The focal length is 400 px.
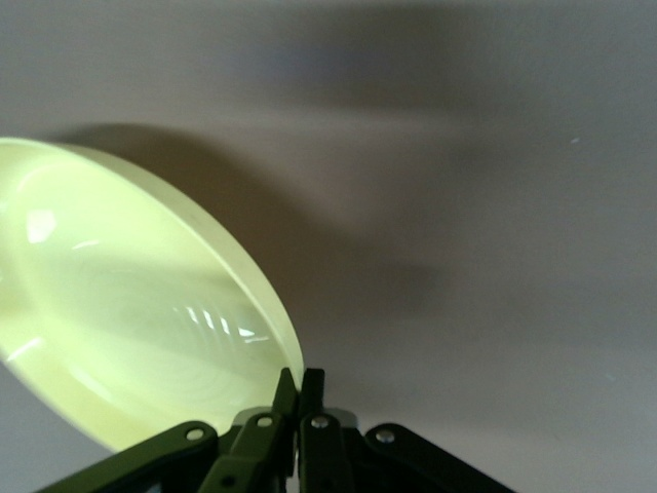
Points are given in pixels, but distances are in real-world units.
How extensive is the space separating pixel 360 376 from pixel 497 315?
0.08 m

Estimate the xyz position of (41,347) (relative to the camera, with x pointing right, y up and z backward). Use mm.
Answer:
(-146, -50, -198)

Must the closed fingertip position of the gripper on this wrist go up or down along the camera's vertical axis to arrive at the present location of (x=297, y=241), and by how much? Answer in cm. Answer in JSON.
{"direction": "up", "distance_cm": 6.3}

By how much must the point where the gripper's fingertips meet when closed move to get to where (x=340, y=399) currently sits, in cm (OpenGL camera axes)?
(1.6, -3.0, -7.3)

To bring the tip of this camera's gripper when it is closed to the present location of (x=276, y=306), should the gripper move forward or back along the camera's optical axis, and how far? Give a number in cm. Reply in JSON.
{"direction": "back", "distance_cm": 2.1}

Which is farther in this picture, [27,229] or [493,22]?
[27,229]

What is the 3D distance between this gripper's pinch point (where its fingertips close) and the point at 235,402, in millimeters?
44

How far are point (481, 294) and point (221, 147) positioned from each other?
0.14 metres

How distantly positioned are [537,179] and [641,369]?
123 millimetres

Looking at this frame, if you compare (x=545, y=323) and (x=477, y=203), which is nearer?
(x=477, y=203)

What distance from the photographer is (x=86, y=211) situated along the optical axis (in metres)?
0.16

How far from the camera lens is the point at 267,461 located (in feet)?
0.32

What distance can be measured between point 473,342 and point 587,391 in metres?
0.07

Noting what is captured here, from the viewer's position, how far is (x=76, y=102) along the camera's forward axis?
6.50 inches

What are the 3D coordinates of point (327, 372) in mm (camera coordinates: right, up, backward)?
(-2, -71, -227)

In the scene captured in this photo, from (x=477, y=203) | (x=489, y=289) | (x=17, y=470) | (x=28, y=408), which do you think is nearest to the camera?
(x=477, y=203)

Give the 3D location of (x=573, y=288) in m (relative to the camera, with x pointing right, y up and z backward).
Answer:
(0.111, -0.018, -0.181)

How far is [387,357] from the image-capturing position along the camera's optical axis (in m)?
0.22

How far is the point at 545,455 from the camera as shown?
0.788 feet

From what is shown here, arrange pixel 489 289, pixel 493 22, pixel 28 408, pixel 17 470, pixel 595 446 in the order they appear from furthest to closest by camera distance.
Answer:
1. pixel 17 470
2. pixel 28 408
3. pixel 595 446
4. pixel 489 289
5. pixel 493 22

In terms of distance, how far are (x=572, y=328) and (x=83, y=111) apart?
9.60 inches

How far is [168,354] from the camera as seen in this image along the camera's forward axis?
189mm

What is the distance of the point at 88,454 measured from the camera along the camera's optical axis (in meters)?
0.30

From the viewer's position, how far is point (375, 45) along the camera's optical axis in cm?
14.2

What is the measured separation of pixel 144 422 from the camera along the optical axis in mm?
205

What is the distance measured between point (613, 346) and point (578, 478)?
0.11 metres

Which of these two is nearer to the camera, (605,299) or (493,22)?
(493,22)
